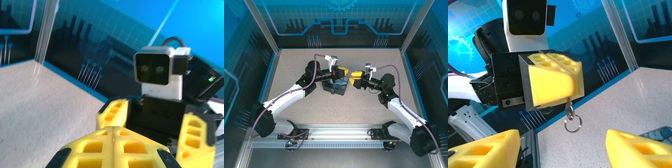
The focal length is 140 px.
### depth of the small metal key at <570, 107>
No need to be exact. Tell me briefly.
The depth is 111 mm.

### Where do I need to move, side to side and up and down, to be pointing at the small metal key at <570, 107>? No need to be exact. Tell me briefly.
6 mm to the right and 7 mm up, then it's aligned.

